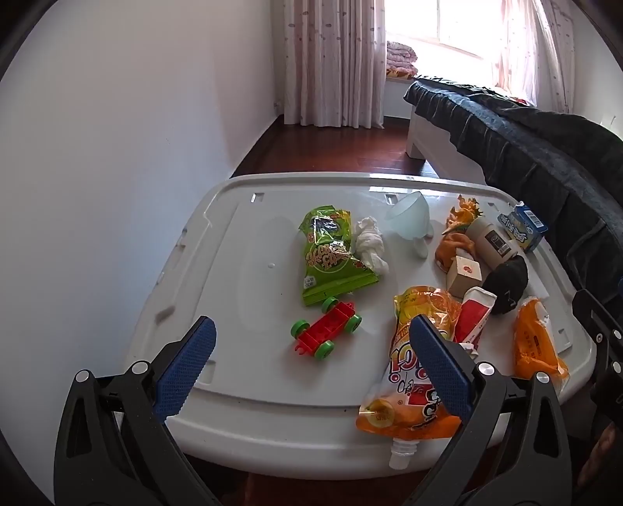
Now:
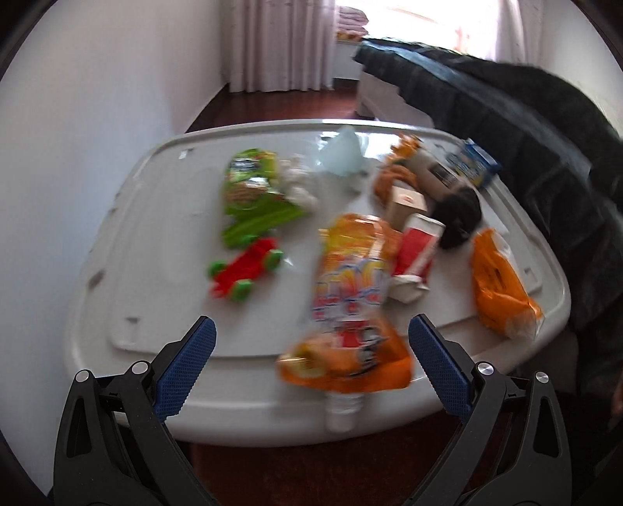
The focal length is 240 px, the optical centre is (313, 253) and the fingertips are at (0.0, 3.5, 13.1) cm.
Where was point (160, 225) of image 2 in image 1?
[235, 272]
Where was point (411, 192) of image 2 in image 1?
[470, 262]
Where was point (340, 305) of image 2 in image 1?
[412, 370]
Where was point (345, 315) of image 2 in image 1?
[416, 379]
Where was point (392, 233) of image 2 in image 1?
[455, 305]
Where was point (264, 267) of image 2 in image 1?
[344, 330]
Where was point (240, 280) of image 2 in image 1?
[323, 341]
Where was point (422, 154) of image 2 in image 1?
[480, 220]
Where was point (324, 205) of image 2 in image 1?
[392, 269]
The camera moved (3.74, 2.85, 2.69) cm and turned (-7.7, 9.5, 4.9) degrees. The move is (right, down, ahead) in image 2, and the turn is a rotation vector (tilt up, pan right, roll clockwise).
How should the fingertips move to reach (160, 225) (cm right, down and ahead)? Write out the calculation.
Same point in image 1: (235, 272)
Lens distortion: too large to triangulate
Depth ≈ 23.2 cm
Right of the camera ≈ -17.5 cm
Down from the camera ≈ -3.1 cm
From the fingertips = (right, down, depth) - fingertips = (-17.5, -3.1, 23.2) - (0.0, 3.5, 13.1) = (-17.5, -6.6, 10.1) cm
Between the fingers? no
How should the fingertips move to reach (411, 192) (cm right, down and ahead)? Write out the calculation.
Same point in image 1: (470, 262)
Lens distortion: too large to triangulate
Depth ≈ 24.3 cm
Right of the camera ≈ 10.7 cm
Down from the camera ≈ -6.6 cm
From the fingertips = (right, down, depth) - fingertips = (10.7, -6.6, 24.3) - (0.0, 3.5, 13.1) = (10.7, -10.1, 11.2) cm
Between the fingers? no
